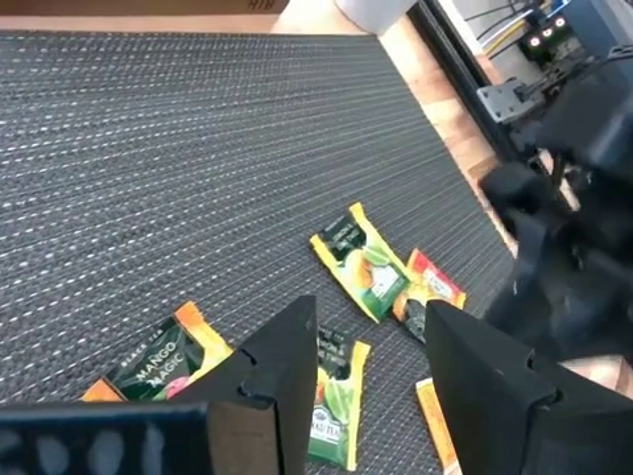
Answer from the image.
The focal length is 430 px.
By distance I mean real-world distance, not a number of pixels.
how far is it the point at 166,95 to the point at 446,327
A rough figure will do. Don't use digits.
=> ten inches
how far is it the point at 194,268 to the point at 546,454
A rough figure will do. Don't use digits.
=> eight inches
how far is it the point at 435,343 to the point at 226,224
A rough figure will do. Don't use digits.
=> eight inches
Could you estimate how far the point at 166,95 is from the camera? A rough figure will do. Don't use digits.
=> eleven inches
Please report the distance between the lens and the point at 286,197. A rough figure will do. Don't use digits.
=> twelve inches
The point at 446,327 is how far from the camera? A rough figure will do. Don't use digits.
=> three inches
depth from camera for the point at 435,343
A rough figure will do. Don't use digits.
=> four inches
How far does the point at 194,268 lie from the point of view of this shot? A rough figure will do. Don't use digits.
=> ten inches
